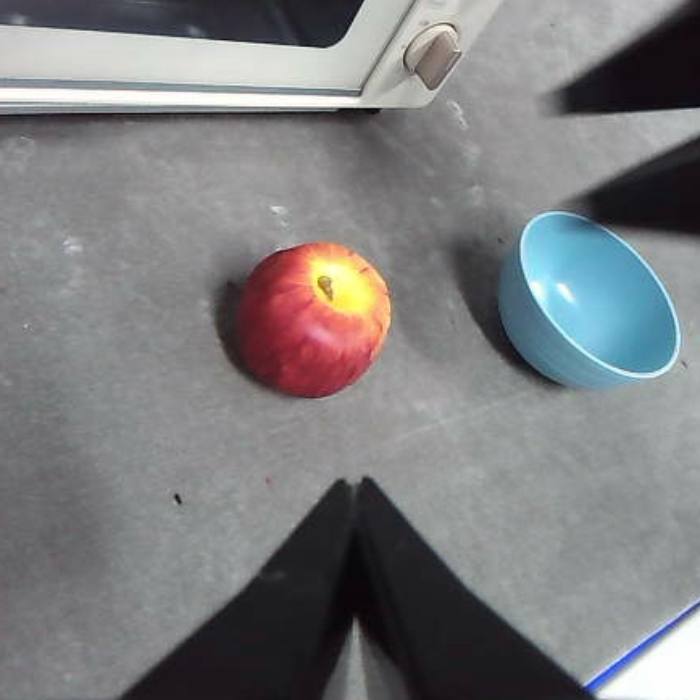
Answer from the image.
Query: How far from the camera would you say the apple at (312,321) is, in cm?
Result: It's about 33.5 cm away.
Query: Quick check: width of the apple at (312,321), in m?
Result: Roughly 0.076 m.
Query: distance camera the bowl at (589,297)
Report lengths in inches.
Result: Estimated at 19.9 in.
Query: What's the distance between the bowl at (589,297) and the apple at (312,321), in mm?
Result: That's roughly 250 mm.
